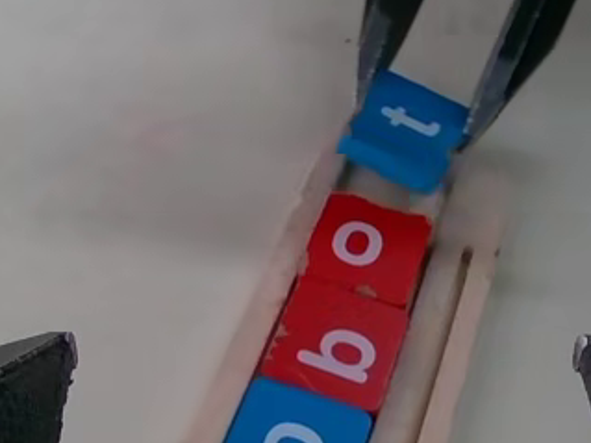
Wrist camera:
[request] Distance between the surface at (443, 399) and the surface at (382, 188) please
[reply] About 6.9 cm.
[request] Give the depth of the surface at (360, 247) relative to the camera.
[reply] That's 20.1 cm.
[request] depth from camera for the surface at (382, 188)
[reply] Close to 22.3 cm.
